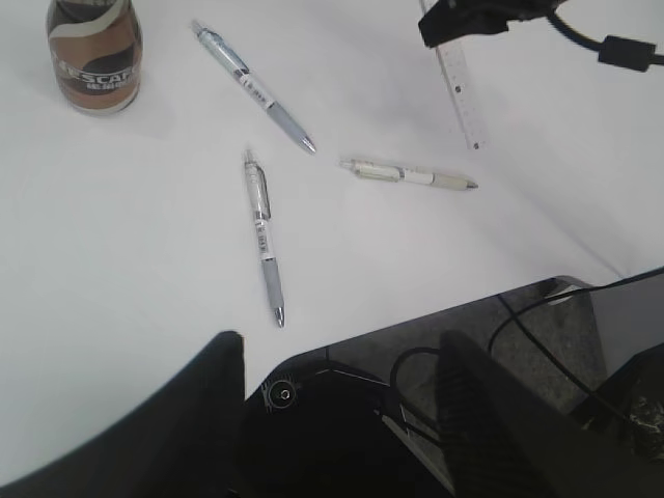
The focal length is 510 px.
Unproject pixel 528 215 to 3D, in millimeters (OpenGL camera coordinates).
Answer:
(206, 18, -539)

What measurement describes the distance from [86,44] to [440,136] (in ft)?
1.082

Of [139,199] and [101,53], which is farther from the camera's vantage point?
[139,199]

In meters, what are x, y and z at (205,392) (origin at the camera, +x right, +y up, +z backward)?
(-0.022, -0.028, -0.090)

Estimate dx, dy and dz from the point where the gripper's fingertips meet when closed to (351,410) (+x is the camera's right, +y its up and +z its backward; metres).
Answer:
(0.031, -0.293, -0.814)

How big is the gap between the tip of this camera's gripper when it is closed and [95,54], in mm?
282

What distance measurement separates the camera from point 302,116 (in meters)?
0.460

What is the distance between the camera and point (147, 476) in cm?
6.5

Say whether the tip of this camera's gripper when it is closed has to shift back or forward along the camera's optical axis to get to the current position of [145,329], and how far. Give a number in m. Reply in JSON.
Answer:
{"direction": "forward", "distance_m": 0.251}

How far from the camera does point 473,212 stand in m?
0.512

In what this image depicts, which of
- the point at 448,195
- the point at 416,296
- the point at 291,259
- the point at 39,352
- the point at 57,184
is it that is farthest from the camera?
the point at 448,195

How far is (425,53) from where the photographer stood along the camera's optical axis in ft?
1.742

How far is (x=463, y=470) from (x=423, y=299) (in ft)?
1.224

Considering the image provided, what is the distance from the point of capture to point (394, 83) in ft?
1.665

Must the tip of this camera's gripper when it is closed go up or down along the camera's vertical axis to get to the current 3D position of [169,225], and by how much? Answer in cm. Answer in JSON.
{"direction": "up", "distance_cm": 3.7}

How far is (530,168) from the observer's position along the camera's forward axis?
21.80 inches

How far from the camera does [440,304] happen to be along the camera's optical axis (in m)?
0.475

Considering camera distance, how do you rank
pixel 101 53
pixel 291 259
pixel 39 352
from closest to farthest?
pixel 101 53
pixel 39 352
pixel 291 259

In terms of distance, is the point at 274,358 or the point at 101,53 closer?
the point at 101,53

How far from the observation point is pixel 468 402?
9.6 cm

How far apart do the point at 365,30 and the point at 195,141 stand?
21.2cm

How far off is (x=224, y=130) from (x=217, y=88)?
0.037m

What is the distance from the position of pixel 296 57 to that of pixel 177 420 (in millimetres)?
434

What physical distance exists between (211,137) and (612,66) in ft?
1.692

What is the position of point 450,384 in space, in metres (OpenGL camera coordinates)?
(0.024, -0.032, -0.106)

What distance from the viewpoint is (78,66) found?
326 millimetres

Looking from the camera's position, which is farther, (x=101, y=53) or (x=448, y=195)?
(x=448, y=195)
